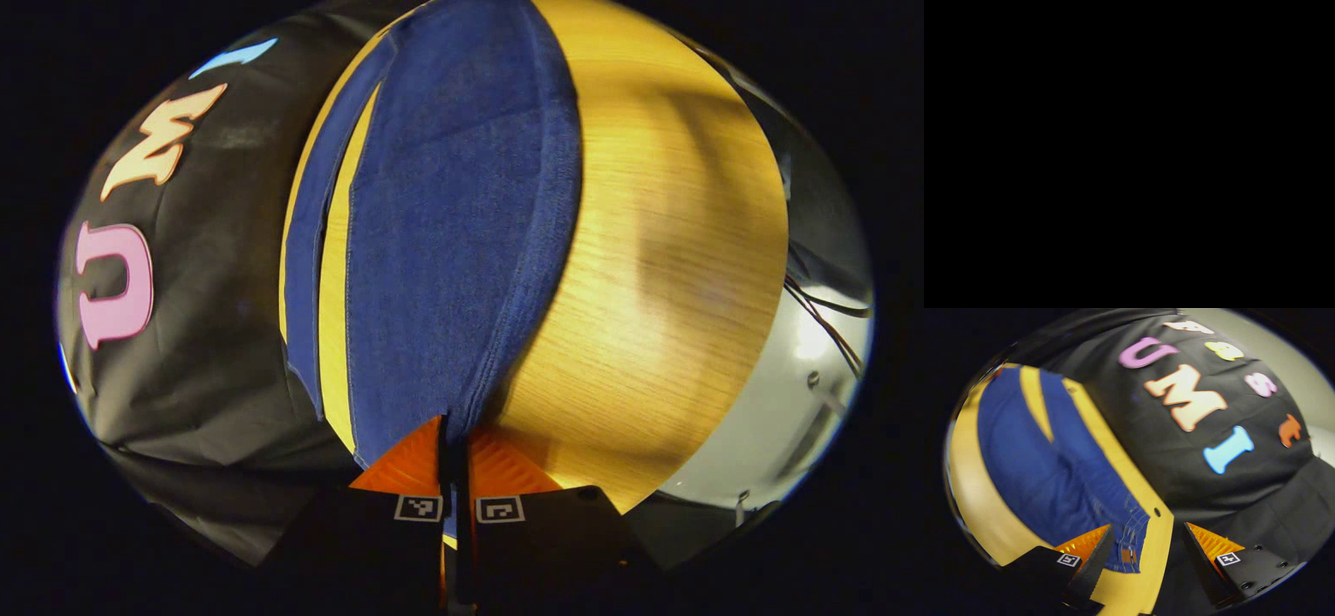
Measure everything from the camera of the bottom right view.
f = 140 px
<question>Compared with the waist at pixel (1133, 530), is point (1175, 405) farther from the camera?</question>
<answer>yes</answer>
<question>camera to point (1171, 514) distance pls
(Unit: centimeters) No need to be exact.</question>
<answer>75 centimeters</answer>
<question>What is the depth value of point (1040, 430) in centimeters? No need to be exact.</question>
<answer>36 centimeters</answer>
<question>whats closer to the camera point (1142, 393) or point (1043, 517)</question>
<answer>point (1043, 517)</answer>
